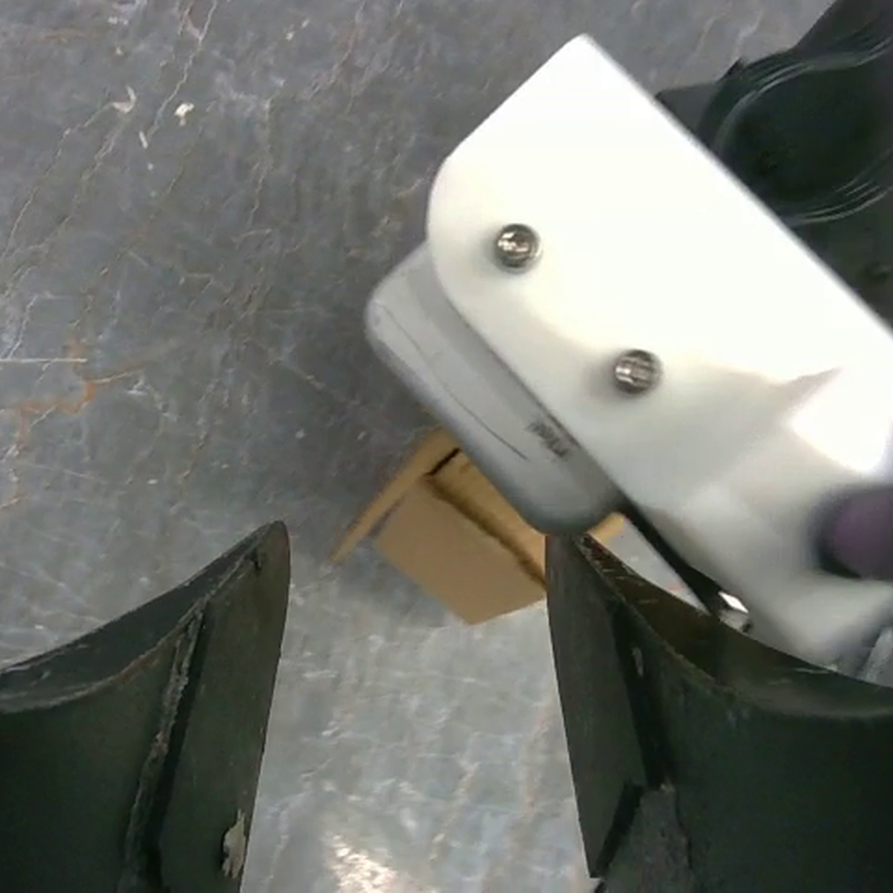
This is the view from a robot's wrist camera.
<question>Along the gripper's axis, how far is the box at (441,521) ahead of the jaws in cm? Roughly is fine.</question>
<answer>Roughly 4 centimetres.</answer>
